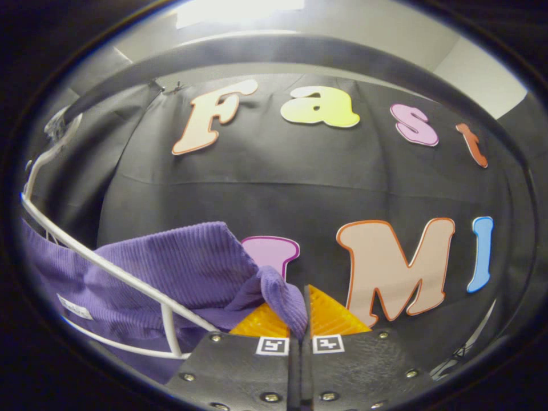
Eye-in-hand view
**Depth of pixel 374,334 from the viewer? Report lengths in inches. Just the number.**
2.1

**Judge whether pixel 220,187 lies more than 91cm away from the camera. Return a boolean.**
false

